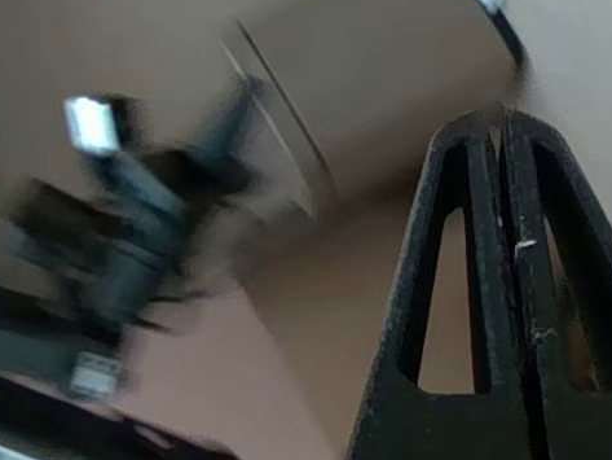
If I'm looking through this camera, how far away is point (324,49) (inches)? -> Roughly 38.2 inches.
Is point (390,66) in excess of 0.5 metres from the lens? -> Yes.
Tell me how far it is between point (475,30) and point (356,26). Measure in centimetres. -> It's about 14.5 centimetres.
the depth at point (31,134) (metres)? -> I'd say 1.312 metres.
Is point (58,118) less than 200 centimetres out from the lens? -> Yes.
